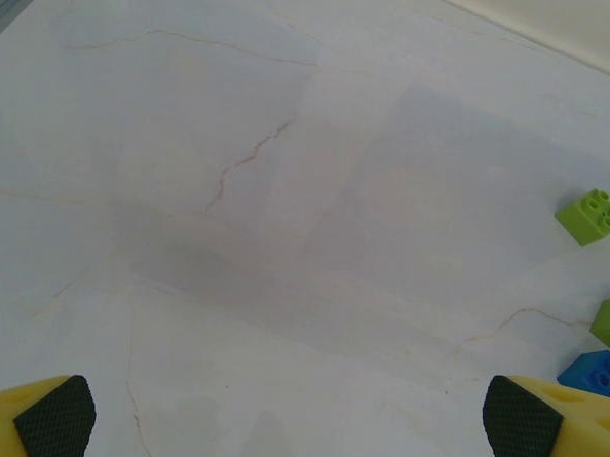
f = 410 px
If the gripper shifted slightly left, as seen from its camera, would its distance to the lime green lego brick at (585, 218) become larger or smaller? Larger
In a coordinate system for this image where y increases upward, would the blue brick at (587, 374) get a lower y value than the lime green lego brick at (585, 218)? Yes
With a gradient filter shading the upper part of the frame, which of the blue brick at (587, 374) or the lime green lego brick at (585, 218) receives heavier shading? The lime green lego brick
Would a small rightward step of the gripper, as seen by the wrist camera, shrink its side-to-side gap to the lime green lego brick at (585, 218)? Yes
